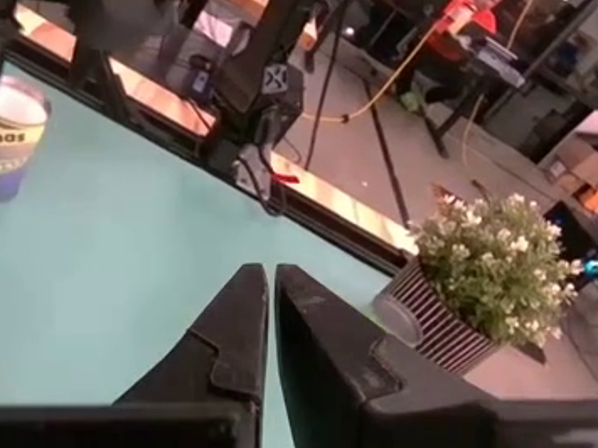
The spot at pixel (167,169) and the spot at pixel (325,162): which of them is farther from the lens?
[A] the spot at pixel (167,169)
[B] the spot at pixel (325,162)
[B] the spot at pixel (325,162)
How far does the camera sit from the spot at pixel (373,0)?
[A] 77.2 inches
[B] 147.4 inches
[B] 147.4 inches
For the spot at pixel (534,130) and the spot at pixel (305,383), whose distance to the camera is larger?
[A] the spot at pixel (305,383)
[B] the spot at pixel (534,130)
[B] the spot at pixel (534,130)
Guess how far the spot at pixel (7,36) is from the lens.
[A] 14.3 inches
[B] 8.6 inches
[A] 14.3 inches
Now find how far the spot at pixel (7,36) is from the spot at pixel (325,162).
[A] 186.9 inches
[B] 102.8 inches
[B] 102.8 inches
